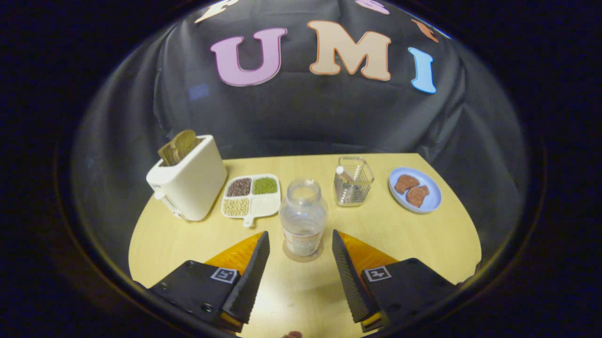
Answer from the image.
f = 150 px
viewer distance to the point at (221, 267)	7.2 cm
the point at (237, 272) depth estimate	6.7 cm
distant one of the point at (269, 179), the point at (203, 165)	the point at (269, 179)
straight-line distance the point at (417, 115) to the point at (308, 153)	60.3 cm
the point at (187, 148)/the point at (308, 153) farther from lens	the point at (308, 153)
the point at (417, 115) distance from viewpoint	56.0 cm
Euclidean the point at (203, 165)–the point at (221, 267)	33.2 cm
